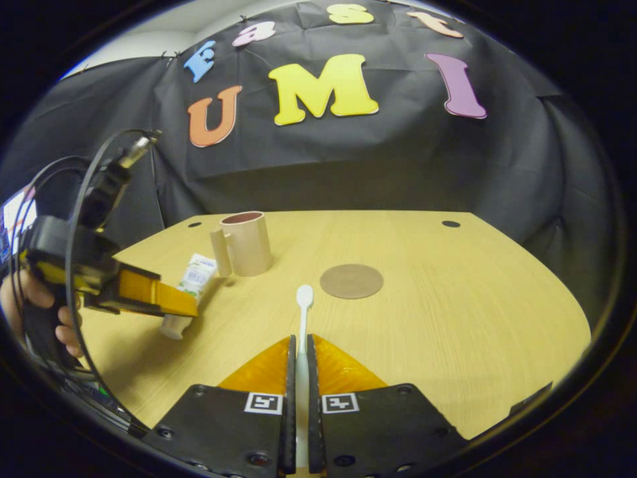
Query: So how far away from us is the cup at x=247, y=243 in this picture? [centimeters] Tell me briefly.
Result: Relative to the camera, the cup at x=247, y=243 sits at a depth of 32.6cm.
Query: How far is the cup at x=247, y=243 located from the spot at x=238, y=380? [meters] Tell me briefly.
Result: The estimated distance from the spot at x=238, y=380 to the cup at x=247, y=243 is 0.270m.
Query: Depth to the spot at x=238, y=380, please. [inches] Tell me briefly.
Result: From the lens, the spot at x=238, y=380 is about 3.0in away.
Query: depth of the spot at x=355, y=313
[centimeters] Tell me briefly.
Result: From the viewpoint of this photo, the spot at x=355, y=313 is 24.2cm away.
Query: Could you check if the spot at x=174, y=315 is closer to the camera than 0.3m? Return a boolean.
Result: true
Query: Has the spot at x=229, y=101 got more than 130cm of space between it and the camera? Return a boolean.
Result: false
